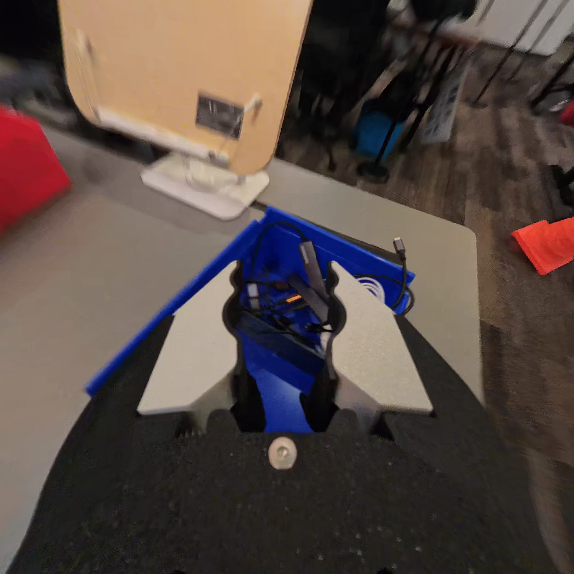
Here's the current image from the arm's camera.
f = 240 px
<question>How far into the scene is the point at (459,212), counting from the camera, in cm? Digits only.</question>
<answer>164.0</answer>
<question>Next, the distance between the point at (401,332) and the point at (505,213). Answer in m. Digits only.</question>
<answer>2.252</answer>
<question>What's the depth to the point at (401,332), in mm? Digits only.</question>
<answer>84</answer>
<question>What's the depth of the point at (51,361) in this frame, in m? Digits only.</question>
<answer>0.294</answer>
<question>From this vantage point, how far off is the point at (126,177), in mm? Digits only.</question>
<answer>488</answer>
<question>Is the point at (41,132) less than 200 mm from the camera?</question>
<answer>Nope.</answer>
